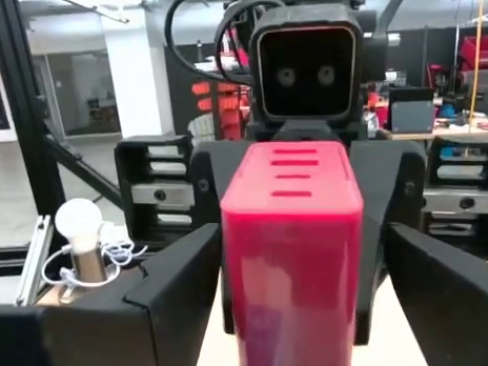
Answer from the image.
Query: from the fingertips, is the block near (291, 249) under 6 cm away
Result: Yes.
